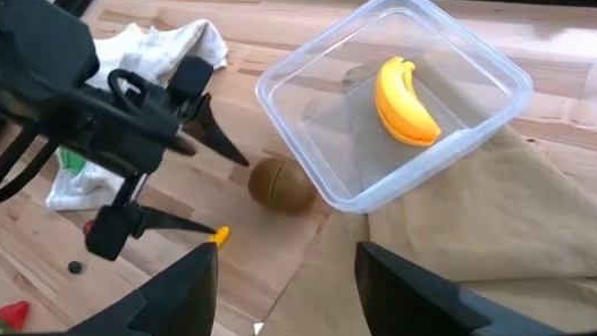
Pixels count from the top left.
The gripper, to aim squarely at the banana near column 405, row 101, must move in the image up.
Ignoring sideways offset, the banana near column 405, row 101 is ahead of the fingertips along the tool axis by twenty-four centimetres.
